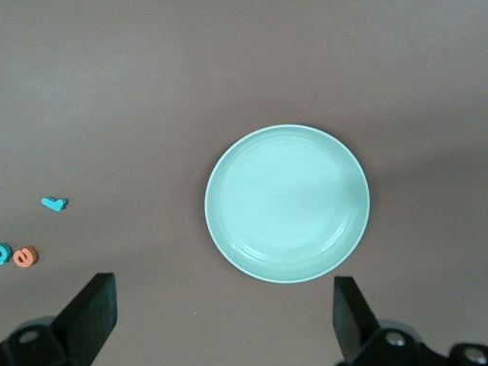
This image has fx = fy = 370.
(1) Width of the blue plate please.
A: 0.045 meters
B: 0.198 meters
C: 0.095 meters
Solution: B
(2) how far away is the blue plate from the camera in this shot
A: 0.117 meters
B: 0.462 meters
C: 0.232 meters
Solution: B
